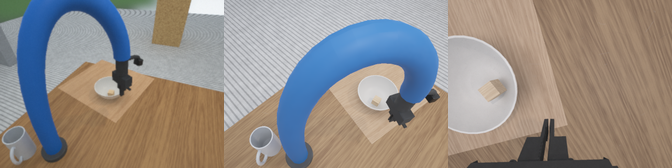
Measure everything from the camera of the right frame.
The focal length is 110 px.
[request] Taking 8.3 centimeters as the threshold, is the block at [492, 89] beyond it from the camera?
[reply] Yes
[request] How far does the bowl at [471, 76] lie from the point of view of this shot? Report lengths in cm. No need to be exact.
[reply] 22
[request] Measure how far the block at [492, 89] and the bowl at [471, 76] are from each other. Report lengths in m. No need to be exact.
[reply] 0.07
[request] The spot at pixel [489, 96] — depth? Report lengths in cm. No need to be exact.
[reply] 20
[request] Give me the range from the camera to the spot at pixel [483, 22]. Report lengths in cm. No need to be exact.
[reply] 21
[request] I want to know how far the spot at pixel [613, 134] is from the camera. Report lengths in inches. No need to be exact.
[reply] 10
